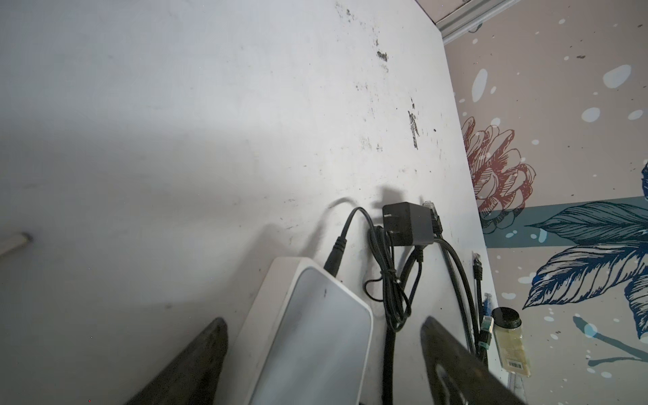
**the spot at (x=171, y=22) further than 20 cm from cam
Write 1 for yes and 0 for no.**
0

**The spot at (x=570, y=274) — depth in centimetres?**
47.3

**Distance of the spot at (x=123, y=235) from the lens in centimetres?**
8.0

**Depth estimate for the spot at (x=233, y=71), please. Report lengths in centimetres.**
11.9

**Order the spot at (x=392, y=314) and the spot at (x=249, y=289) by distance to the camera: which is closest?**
spot at (x=249, y=289)

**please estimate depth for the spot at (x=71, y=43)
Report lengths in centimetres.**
7.7

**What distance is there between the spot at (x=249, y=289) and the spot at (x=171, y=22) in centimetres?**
11.8

